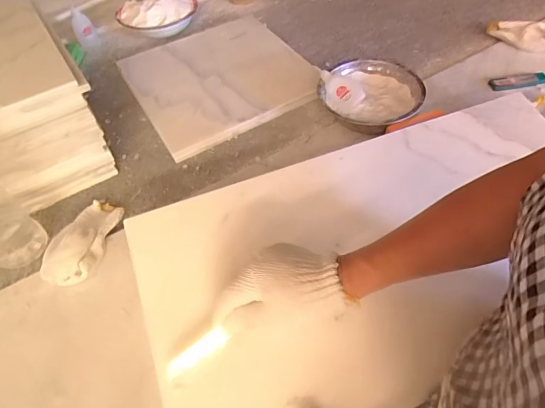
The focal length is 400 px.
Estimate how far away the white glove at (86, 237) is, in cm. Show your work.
Endpoints: (101, 200), (58, 285)
Physical size: about 12.1 cm
Size in pixels = sqrt((101 - 58)^2 + (285 - 200)^2) = 95 px
Depth = focal length * physical size / size in pixels = 400 * 12.1 / 95 = 50.9 cm
